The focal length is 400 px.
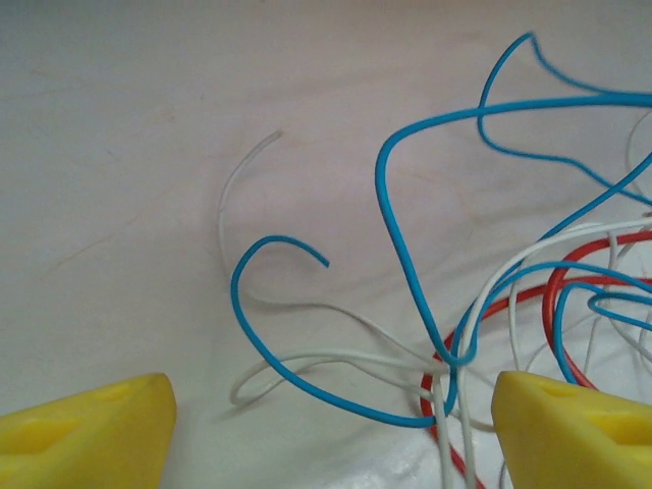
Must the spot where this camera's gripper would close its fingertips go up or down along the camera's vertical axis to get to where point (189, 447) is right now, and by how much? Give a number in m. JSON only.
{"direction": "down", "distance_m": 0.021}

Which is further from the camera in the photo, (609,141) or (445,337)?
(609,141)

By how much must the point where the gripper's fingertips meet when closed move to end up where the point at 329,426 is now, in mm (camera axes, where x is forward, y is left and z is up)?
(26, 1, -20)

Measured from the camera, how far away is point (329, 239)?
0.128 m

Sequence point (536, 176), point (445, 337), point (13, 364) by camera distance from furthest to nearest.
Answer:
point (536, 176)
point (445, 337)
point (13, 364)

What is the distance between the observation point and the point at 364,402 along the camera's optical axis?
0.124 m

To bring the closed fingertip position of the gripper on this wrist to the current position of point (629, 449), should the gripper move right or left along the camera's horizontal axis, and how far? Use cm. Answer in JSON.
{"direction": "right", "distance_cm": 4.3}

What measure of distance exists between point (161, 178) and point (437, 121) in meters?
0.096

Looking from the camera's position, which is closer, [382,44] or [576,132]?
[382,44]

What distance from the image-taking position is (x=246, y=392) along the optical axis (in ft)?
0.376

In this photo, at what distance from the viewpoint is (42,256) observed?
10.5cm

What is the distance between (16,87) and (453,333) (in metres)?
0.148

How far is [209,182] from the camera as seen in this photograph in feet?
0.394

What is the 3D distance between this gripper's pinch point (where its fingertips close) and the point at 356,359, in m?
0.032

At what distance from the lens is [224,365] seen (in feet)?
0.374

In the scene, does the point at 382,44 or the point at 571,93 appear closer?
the point at 382,44

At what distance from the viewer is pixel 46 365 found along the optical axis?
0.102 meters

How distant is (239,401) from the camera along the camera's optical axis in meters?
0.114

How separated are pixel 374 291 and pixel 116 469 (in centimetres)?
8.3

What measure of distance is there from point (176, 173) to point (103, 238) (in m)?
0.027

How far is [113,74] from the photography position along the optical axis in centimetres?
11.7

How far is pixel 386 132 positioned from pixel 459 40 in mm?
53

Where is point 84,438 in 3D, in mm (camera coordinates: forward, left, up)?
(64, 39, -31)

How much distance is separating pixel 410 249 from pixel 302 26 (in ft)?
0.276

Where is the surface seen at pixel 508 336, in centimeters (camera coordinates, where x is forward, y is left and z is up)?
(14.1, -6.5, -3.3)

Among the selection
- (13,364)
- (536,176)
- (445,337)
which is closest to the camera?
(13,364)

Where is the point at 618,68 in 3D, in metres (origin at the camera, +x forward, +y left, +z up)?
(0.176, -0.130, 0.078)
